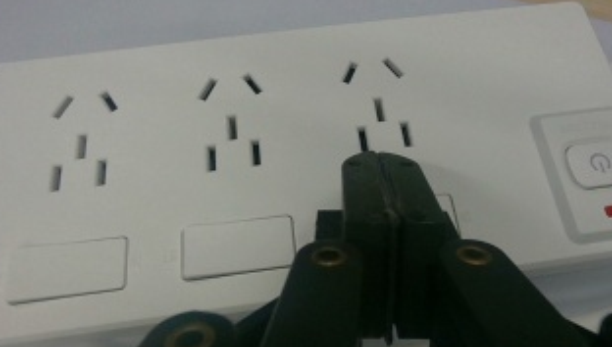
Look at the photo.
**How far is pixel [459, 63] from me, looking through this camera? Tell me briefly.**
The range from the camera to pixel [459, 63] is 13 cm.

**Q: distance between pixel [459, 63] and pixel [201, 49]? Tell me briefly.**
From pixel [459, 63] to pixel [201, 49] it is 8 cm.

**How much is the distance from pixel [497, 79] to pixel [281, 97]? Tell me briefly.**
In the real scene, pixel [497, 79] and pixel [281, 97] are separated by 7 cm, point to point.

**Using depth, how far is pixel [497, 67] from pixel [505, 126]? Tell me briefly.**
The distance separating pixel [497, 67] and pixel [505, 126] is roughly 2 cm.

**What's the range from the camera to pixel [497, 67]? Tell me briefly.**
In camera coordinates, pixel [497, 67] has a depth of 13 cm.

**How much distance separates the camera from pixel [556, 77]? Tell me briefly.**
The depth of pixel [556, 77] is 13 cm.

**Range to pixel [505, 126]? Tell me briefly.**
In camera coordinates, pixel [505, 126] has a depth of 12 cm.

